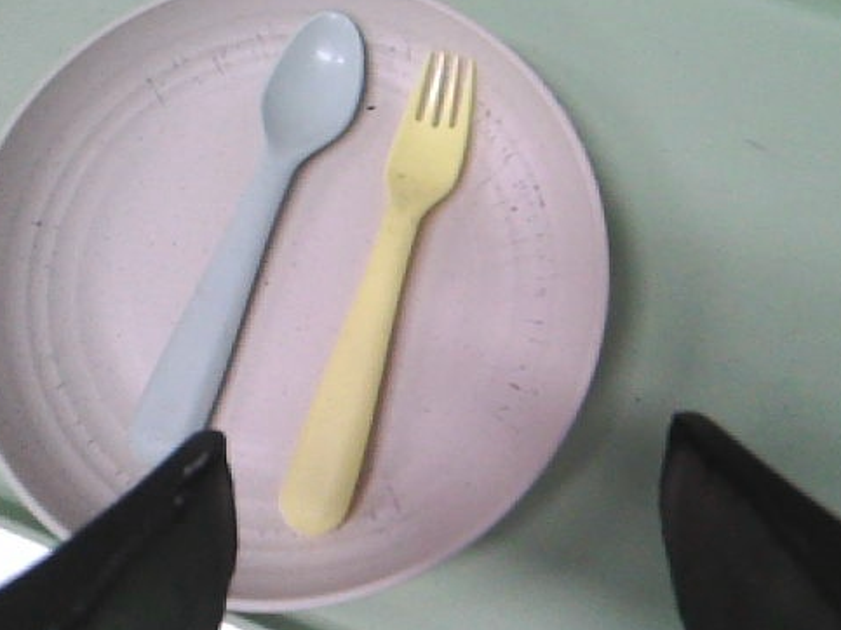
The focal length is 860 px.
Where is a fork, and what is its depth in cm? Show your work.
Position in the image: (432, 138)
Opposite edges: (303, 531), (459, 58)
Apparent size = sqrt((459 - 303)**2 + (531 - 58)**2) = 498 px
True size ~ 15.9 cm
Depth = focal length * true size / apparent size = 860 * 15.9 / 498 = 27.5 cm
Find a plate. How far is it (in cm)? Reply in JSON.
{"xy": [114, 176], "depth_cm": 28.8}
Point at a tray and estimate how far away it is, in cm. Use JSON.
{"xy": [794, 134], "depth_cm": 30.2}
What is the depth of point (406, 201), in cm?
28.2
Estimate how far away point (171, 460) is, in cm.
10.3
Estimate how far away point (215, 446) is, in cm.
10.7
